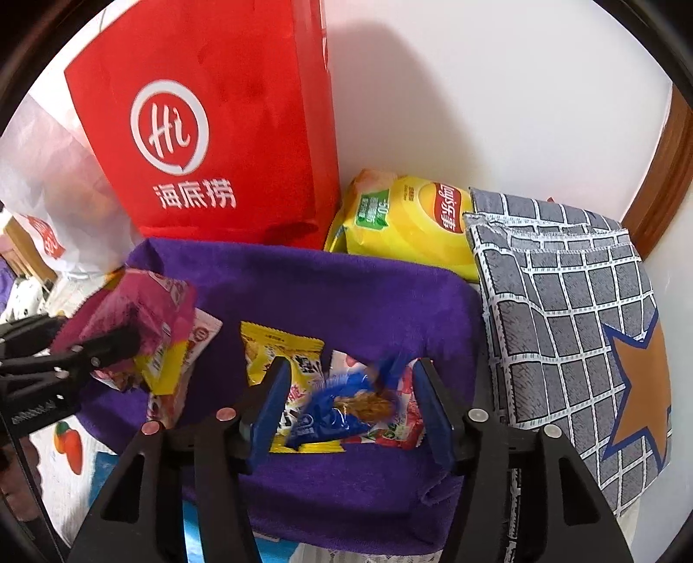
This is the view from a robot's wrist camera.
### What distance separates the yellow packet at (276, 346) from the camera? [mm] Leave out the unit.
156

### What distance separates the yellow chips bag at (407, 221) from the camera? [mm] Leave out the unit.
224

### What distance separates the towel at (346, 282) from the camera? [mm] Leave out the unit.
219

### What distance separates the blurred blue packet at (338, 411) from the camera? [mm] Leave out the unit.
149

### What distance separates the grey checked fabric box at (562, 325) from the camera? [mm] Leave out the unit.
179

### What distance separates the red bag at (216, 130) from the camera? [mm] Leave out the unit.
135

